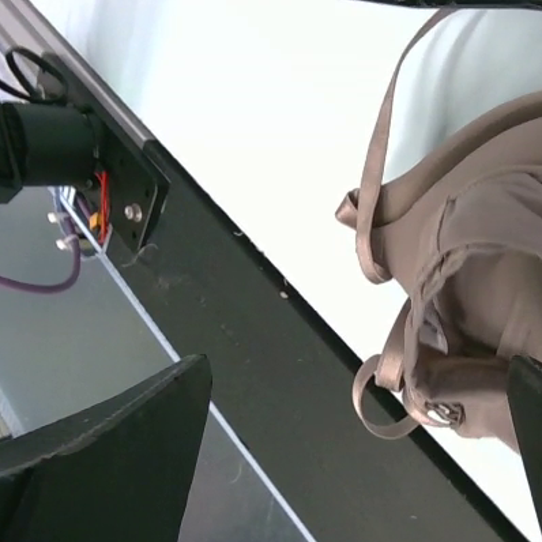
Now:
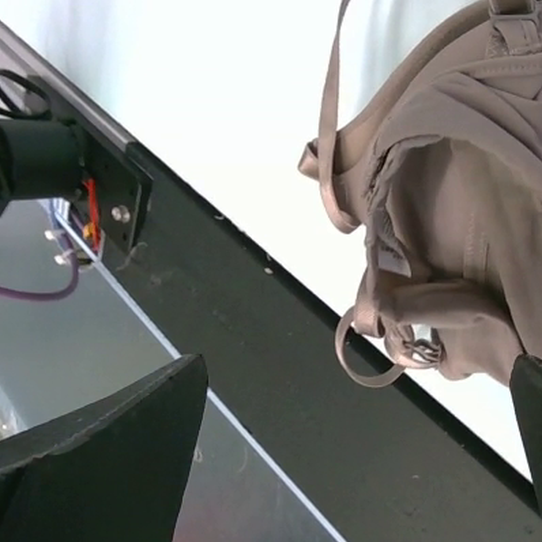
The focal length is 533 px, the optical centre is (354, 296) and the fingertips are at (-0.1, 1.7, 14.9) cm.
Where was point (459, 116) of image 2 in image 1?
[527, 227]
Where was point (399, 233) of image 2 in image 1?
[439, 307]
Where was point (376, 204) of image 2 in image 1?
[429, 296]
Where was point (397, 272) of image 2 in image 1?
[434, 346]
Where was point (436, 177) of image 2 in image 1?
[486, 264]
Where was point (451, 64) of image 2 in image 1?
[519, 160]
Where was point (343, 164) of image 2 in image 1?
[383, 217]
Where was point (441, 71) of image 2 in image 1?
[508, 166]
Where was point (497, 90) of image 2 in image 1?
out of view
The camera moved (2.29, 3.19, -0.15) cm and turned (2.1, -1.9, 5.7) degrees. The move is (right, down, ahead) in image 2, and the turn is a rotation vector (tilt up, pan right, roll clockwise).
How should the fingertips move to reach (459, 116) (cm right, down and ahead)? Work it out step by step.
In image 1: (527, 227)
Lens distortion: small
Without the rotation = (527, 227) rotated by (-2.1, 1.9, -5.7) degrees = (539, 228)
Shift in y = 228 - 116 = 112 px
Pixels from centre = 228 - 296 = -68 px
Depth = (focal length × move down - pixels from centre × move ahead) / shift = (533 × 3.19 - (-68) × (-0.15)) / 112 = (1700.27 - 10.2) / 112 = 1690.07 / 112 = 15.1 cm
Right of the camera = (x - centre x) × depth / focal length = (459 - 354) × 15.1 / 533 = 3.0 cm
Down from the camera = (y - centre y) × depth / focal length = (116 - 296) × 15.1 / 533 = -5.1 cm
Offset = (right, down, depth) - fingertips = (3.0, -5.1, 15.1) - (-0.1, 1.7, 14.9) = (3.1, -6.8, 0.2) cm
Between the fingers? no
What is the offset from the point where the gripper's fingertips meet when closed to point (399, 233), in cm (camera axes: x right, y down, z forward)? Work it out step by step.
In image 1: (439, 307)
Lens distortion: small
Without the rotation = (439, 307) rotated by (-2.1, 1.9, -5.7) degrees = (459, 317)
Shift in y = 317 - 233 = 84 px
Pixels from centre = 317 - 296 = 21 px
Depth = (focal length × move down - pixels from centre × move ahead) / shift = (533 × 3.19 - 21 × (-0.15)) / 84 = (1700.27 - (-3.15)) / 84 = 1703.42 / 84 = 20.3 cm
Right of the camera = (x - centre x) × depth / focal length = (399 - 354) × 20.3 / 533 = 1.7 cm
Down from the camera = (y - centre y) × depth / focal length = (233 - 296) × 20.3 / 533 = -2.4 cm
Offset = (right, down, depth) - fingertips = (1.7, -2.4, 20.3) - (-0.1, 1.7, 14.9) = (1.8, -4.1, 5.4) cm
Between the fingers? no
